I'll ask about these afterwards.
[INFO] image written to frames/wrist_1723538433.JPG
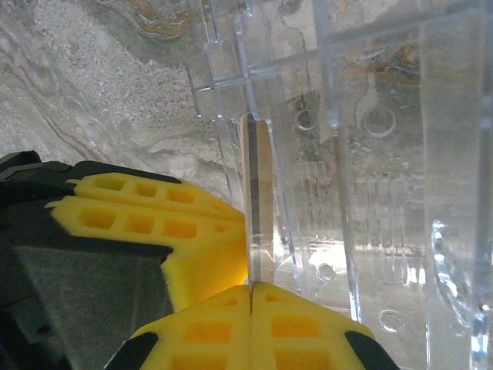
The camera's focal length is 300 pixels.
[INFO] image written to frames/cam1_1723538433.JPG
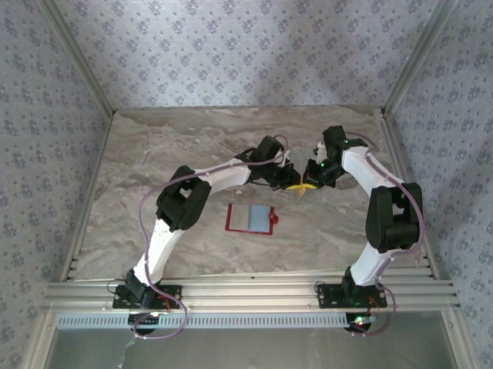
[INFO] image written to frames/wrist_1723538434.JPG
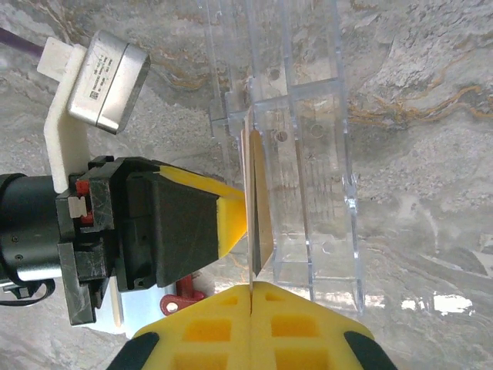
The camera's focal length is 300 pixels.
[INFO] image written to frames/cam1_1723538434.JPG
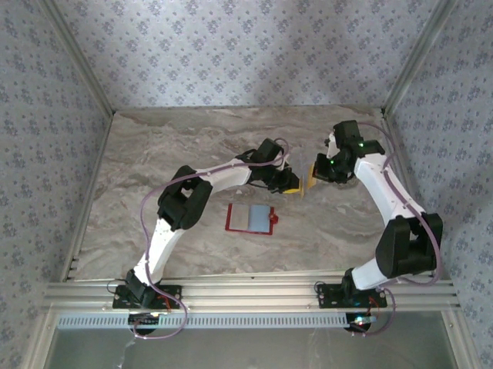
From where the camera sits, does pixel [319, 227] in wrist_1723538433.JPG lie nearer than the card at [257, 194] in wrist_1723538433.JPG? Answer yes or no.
No
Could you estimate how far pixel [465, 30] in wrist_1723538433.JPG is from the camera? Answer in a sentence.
Relative to the camera, pixel [465, 30] in wrist_1723538433.JPG sits at a depth of 11.1 cm.
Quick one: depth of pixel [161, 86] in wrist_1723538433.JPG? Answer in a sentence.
Along the camera's viewing axis, pixel [161, 86] in wrist_1723538433.JPG is 18.0 cm out.
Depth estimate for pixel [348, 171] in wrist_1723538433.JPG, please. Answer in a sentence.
The range from the camera to pixel [348, 171] in wrist_1723538433.JPG is 14.9 cm.
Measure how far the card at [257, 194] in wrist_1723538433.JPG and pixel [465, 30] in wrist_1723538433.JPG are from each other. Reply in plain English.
Straight-line distance, the card at [257, 194] in wrist_1723538433.JPG to pixel [465, 30] in wrist_1723538433.JPG: 10.1 cm.
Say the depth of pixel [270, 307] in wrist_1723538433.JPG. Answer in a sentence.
The z-distance from the camera to pixel [270, 307] in wrist_1723538433.JPG is 7.5 cm.
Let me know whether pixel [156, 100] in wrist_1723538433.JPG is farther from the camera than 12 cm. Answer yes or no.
Yes
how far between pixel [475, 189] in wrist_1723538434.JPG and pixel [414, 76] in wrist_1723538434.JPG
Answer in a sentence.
In the real scene, pixel [475, 189] in wrist_1723538434.JPG and pixel [414, 76] in wrist_1723538434.JPG are separated by 8.0 cm, point to point.
